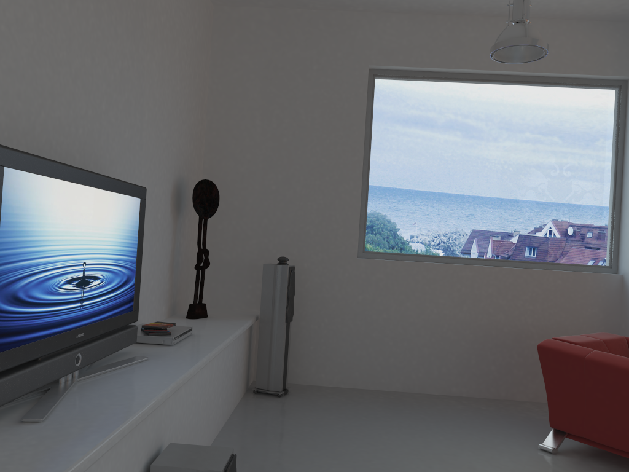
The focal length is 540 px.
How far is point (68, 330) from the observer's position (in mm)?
2261

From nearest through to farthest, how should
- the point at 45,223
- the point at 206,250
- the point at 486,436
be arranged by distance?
1. the point at 45,223
2. the point at 486,436
3. the point at 206,250

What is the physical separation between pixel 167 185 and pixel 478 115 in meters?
2.94

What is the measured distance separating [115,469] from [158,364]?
851 mm

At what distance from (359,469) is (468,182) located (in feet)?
9.64

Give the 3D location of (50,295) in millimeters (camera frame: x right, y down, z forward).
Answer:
(-1019, 229, 2105)

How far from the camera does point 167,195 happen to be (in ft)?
13.7

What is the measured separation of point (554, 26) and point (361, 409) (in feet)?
12.6

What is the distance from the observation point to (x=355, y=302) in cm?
505

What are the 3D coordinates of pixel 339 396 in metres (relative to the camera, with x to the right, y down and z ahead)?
(0.22, 1.39, 4.73)

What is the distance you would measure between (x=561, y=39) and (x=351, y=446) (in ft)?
13.2

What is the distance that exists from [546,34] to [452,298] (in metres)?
2.57

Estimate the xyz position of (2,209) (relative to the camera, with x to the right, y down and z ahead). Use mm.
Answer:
(-1018, -85, 1779)

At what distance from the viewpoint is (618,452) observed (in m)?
3.44

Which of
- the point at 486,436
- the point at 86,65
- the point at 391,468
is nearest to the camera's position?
the point at 86,65

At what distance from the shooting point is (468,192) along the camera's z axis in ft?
16.9

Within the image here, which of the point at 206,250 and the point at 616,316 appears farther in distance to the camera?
the point at 616,316

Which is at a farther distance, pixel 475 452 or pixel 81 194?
pixel 475 452

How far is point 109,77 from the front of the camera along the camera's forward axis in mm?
3047

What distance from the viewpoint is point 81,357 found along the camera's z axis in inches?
93.8

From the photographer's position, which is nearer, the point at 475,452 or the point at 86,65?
the point at 86,65

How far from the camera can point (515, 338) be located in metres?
4.96

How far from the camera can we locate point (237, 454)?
3.32m
